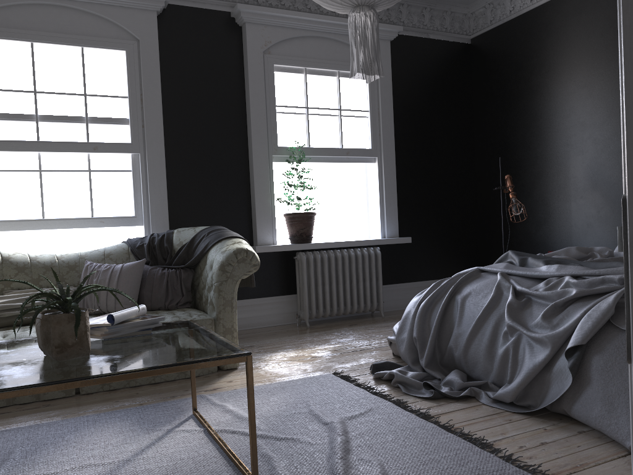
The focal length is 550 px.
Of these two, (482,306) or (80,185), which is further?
(80,185)

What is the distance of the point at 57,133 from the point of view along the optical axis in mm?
5150

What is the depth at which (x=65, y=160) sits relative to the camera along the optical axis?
5228mm

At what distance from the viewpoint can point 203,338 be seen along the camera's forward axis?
2598 mm

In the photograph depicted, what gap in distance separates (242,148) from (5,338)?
3.15 metres

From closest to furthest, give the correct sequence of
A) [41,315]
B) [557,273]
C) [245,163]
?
[41,315], [557,273], [245,163]

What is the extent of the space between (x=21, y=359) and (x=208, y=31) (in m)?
4.49

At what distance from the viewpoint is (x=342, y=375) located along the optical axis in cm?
392

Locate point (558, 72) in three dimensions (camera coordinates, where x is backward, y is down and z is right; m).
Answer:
(-6.17, -1.98, 2.73)

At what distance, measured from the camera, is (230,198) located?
19.6 feet

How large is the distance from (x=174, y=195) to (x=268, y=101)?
4.82 feet

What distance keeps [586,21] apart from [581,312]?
14.1ft

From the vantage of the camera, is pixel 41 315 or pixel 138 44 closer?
pixel 41 315

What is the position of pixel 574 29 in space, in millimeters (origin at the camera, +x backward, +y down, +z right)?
(-5952, -2378, 2803)

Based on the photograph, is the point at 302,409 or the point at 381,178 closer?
the point at 302,409

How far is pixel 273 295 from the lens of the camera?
6193mm

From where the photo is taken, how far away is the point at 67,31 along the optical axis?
5173 millimetres

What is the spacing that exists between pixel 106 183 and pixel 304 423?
3515 mm

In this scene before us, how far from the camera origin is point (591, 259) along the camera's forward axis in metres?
4.20

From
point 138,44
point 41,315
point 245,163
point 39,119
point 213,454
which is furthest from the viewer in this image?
point 245,163

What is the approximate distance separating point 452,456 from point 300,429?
0.81 metres

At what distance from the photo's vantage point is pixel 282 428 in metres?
2.92

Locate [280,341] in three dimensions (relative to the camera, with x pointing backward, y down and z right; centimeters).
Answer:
(-527, 90, -35)
